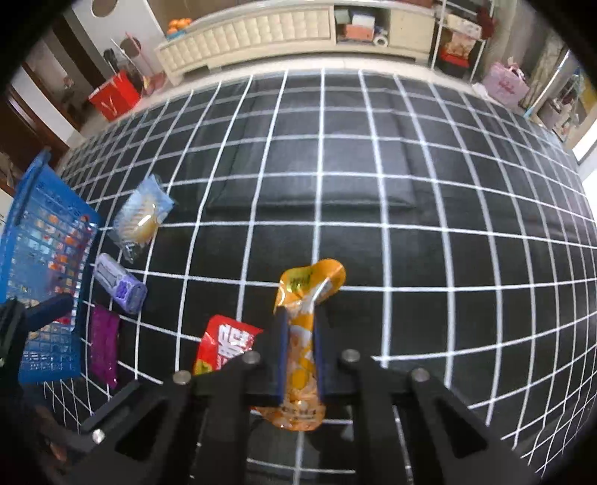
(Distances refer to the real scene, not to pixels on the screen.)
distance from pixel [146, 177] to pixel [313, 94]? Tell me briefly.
About 222 millimetres apart.

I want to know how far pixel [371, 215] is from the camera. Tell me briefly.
Roughly 165 millimetres from the viewpoint.

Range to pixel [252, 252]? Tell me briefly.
Around 169 millimetres.

